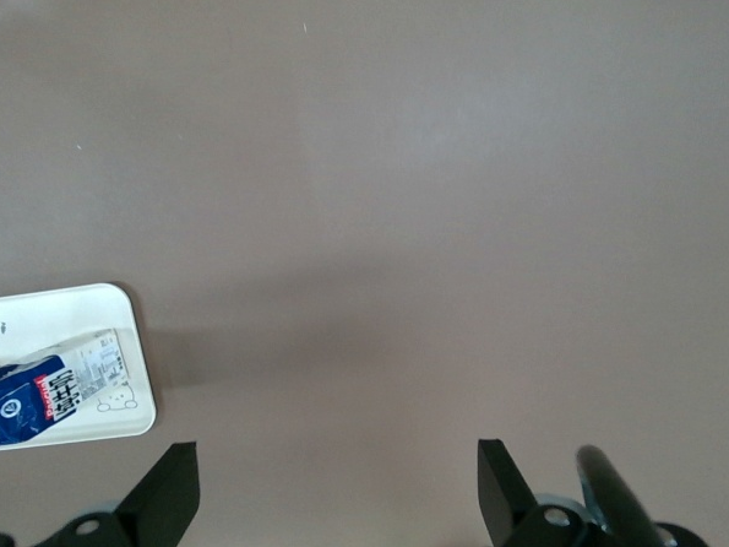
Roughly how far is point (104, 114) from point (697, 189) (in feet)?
2.44

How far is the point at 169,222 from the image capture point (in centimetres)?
62.0

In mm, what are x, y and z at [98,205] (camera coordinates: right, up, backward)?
(-349, 89, -621)

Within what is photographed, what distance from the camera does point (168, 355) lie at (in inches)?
25.76

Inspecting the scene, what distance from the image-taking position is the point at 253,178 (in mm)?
603

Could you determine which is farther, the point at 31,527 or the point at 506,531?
the point at 31,527

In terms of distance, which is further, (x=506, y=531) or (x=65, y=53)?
(x=65, y=53)

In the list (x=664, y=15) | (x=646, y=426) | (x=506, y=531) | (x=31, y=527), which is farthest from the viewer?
(x=31, y=527)

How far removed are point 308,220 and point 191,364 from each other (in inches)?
10.23

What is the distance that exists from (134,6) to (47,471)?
2.161 ft

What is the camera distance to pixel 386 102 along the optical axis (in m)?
0.57

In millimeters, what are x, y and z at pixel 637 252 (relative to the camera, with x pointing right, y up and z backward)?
(344, 27, -589)

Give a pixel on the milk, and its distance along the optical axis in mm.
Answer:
[36,397], 499 mm

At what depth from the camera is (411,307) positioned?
2.037 ft

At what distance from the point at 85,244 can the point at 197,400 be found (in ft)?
0.85

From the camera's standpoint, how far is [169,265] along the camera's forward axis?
0.63 metres

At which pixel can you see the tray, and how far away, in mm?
[128, 348], 646 mm

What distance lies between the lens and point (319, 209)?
605 mm

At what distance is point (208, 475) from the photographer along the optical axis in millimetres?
686
